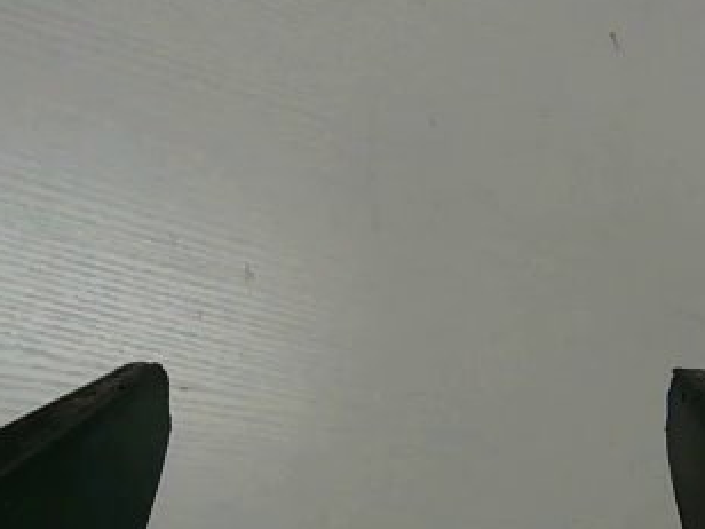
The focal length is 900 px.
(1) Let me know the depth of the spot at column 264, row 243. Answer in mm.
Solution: 373 millimeters, roughly.
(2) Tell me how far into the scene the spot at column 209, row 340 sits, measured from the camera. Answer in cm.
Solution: Roughly 35.4 centimeters from the viewpoint.
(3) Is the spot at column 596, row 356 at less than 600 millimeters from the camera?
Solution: yep
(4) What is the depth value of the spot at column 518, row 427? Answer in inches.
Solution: 16.2 inches or so.
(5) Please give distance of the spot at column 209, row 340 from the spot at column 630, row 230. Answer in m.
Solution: Around 0.239 meters, point to point.
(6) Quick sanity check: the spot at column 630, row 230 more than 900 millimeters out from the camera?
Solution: nope
